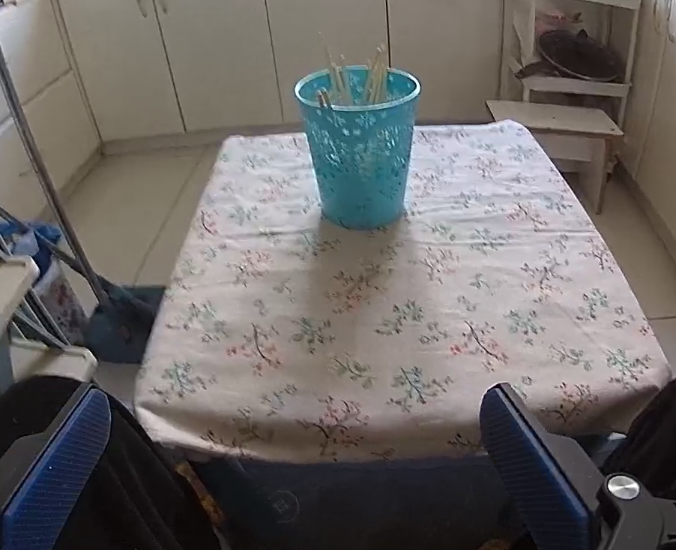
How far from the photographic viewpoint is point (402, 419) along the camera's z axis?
354 mm

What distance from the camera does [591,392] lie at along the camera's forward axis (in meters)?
0.349

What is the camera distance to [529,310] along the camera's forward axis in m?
0.432

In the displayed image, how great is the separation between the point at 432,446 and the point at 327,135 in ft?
1.023

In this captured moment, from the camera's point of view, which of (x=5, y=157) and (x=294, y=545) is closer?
(x=294, y=545)

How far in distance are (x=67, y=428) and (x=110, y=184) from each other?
5.390 ft

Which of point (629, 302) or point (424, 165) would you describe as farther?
point (424, 165)

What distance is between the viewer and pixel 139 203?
1395 millimetres

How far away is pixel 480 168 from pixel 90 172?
1.514 m

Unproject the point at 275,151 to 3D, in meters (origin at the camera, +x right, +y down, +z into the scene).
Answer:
(-0.094, -0.190, 0.688)

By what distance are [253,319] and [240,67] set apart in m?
1.223

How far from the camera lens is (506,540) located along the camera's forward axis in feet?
2.043

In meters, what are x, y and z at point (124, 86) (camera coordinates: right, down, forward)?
(-0.762, -0.680, 1.441)

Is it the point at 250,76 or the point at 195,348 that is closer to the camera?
the point at 195,348

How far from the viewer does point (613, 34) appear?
1124 mm

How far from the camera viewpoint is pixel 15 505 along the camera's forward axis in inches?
2.35

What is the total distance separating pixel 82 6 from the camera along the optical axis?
1.207m

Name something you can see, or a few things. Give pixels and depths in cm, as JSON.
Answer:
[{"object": "floral cloth", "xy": [393, 319], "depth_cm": 43.7}, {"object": "turquoise perforated holder", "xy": [357, 146], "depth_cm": 45.6}, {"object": "mop", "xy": [49, 191], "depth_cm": 62.0}, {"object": "small step stool", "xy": [558, 131], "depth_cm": 107.4}]
